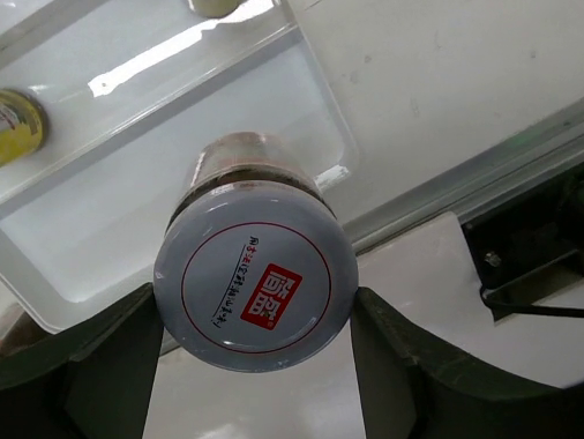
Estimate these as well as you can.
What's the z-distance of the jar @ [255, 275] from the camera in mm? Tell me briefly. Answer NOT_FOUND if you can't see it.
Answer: Approximately 130 mm.
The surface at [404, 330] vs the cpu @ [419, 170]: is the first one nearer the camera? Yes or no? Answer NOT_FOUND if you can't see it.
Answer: NOT_FOUND
